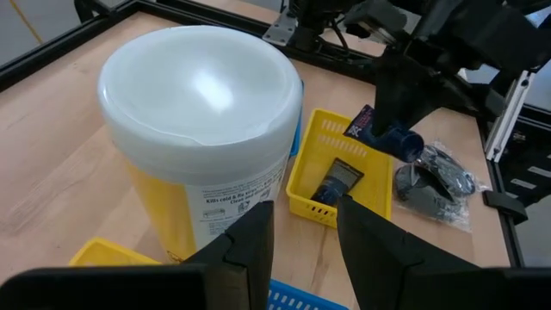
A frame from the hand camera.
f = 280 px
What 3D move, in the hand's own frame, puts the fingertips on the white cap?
To get to the white cap: 4.9 centimetres left, 4.0 centimetres up and 4.5 centimetres forward.
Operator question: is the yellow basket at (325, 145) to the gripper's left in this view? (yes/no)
no
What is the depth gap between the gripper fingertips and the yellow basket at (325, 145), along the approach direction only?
Around 29.1 centimetres to go.
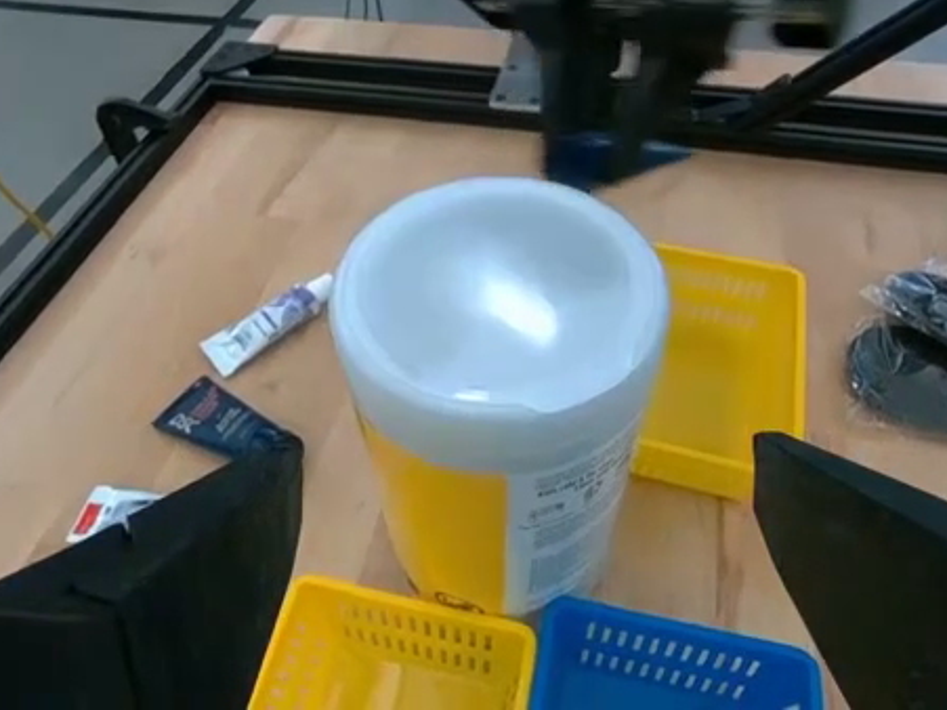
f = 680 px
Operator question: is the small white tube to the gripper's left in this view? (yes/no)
yes
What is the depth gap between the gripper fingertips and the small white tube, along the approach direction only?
Around 34.0 centimetres to go.
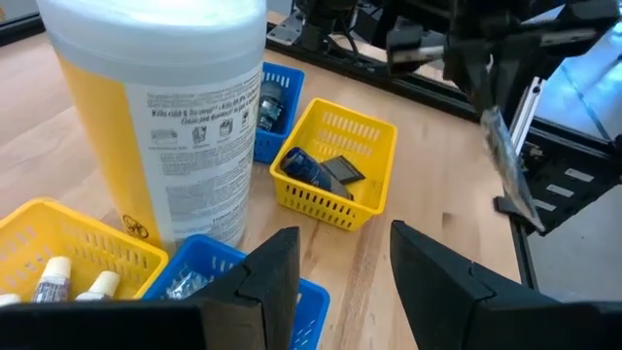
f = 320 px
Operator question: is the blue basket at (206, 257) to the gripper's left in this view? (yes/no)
yes
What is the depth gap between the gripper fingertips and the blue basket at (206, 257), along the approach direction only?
Around 10.7 centimetres to go.
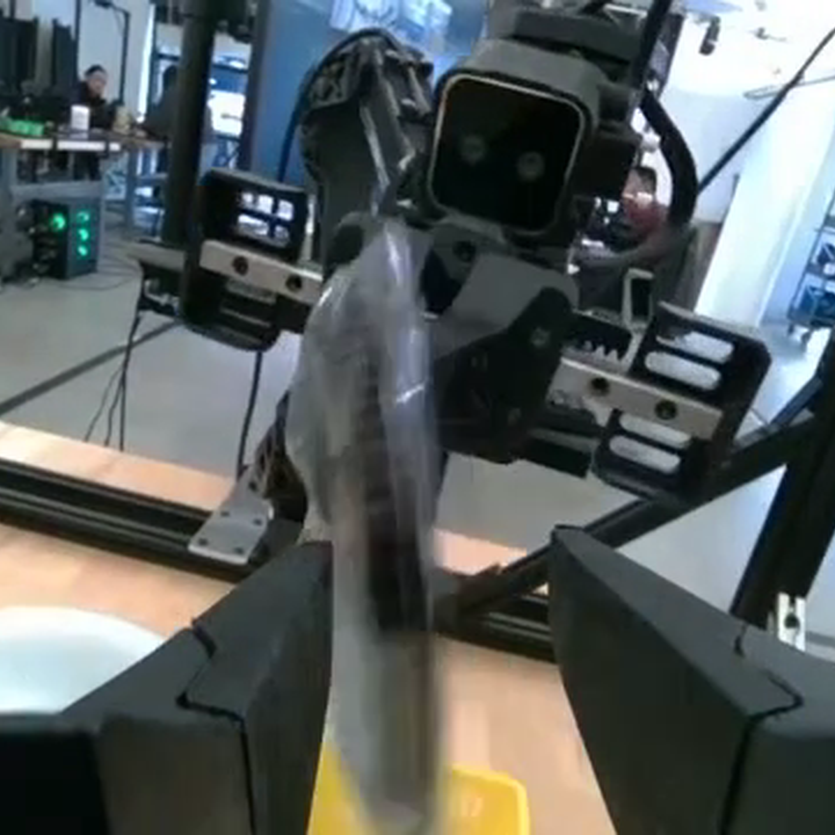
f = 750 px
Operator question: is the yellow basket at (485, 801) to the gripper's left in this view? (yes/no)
no
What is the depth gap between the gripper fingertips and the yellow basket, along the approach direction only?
Around 20.3 centimetres to go.
